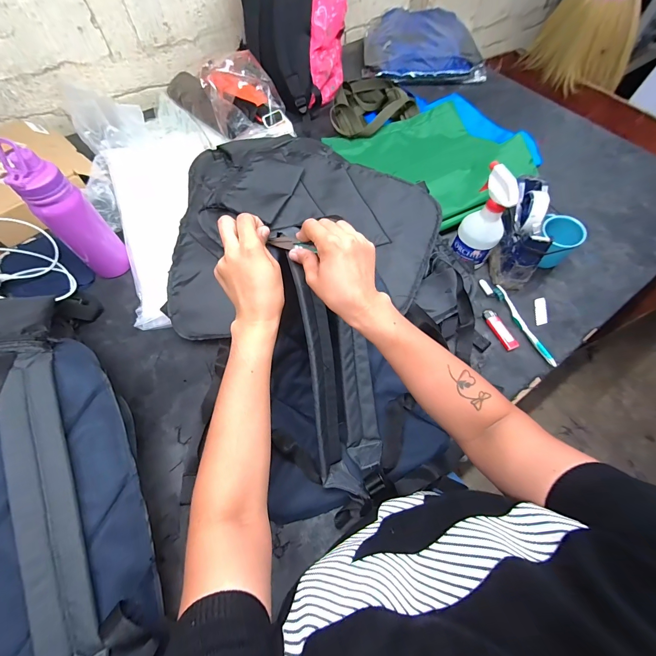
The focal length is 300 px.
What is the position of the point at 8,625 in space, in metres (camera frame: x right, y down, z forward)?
(-0.327, 0.305, 0.310)

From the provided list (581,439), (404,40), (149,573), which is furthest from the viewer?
(581,439)

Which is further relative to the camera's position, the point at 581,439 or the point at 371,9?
the point at 581,439

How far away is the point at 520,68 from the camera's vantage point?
4.621 ft

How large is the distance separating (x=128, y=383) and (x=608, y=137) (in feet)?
4.28

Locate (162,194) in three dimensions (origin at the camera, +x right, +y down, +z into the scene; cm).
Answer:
(-38.8, -31.4, 71.0)

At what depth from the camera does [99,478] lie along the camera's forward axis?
38.1 centimetres

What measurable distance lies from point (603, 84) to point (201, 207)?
1.75m

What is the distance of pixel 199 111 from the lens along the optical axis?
2.541 feet

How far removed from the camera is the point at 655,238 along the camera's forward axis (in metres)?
0.68

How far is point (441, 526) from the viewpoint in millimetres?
261

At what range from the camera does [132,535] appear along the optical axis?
37.0 centimetres

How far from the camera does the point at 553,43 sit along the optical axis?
1297 millimetres

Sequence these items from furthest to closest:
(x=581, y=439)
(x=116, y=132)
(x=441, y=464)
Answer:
(x=581, y=439) → (x=116, y=132) → (x=441, y=464)

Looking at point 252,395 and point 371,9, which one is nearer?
point 252,395

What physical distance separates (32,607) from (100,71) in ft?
3.75

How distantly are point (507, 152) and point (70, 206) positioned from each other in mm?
862

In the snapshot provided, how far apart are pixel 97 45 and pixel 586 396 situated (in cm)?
207.8

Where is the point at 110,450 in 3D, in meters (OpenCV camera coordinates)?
(-0.288, 0.162, 0.400)

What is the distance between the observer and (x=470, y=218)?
0.57 m

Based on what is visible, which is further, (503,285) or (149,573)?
(503,285)

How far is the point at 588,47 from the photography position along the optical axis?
4.068 feet

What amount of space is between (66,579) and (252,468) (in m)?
0.25
